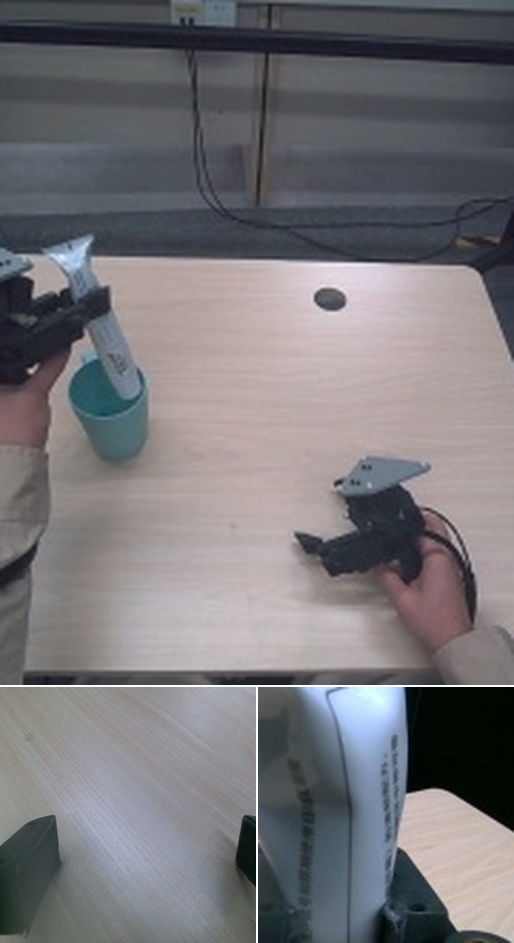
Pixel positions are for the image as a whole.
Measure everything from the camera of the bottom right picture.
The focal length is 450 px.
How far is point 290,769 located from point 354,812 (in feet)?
0.04

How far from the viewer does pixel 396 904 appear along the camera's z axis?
8.5 cm

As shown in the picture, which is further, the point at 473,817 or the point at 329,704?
the point at 473,817

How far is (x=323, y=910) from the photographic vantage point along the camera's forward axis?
0.266 ft

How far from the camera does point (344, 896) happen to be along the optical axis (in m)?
0.08

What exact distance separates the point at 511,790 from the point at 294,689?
1.17 meters

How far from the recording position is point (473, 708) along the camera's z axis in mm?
1215

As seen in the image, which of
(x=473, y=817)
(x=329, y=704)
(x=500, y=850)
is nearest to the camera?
(x=329, y=704)

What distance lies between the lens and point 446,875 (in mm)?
538

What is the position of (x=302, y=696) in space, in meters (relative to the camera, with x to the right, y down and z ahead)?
(-0.012, -0.017, 0.064)

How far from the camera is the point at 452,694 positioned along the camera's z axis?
124.1 cm

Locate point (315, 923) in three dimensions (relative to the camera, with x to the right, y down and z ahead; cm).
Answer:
(-1.3, 2.0, 8.2)

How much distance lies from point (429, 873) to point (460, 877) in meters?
0.04

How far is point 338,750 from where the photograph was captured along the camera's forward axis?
6.9 centimetres

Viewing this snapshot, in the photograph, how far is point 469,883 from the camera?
539 millimetres

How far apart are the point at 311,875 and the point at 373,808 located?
0.02 metres

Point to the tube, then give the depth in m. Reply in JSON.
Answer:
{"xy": [327, 806], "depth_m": 0.074}
